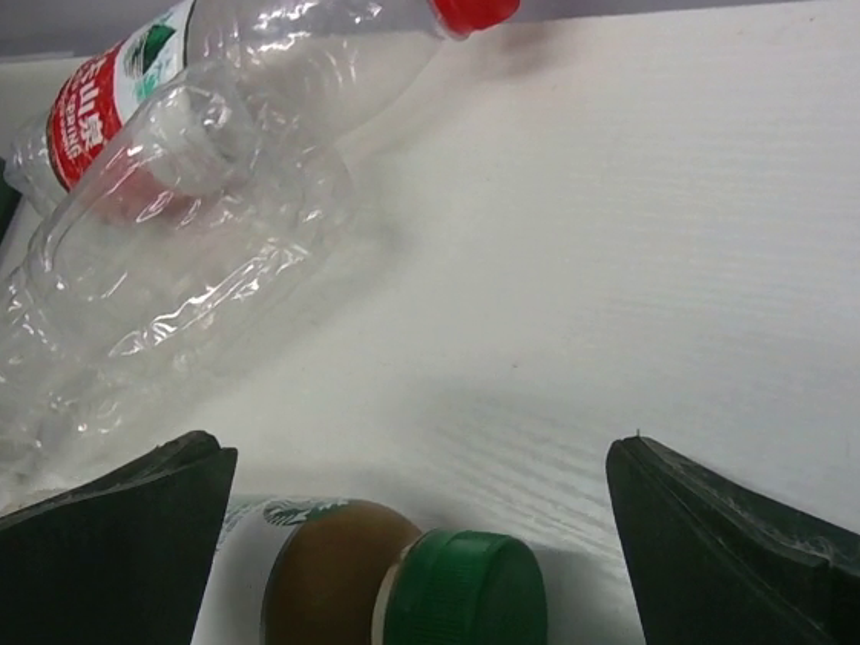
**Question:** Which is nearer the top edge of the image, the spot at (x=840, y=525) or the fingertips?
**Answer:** the fingertips

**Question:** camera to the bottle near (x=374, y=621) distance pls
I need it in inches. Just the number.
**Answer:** 5.1

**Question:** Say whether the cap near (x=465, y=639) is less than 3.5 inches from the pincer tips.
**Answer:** yes

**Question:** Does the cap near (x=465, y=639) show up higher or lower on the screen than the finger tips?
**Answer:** lower

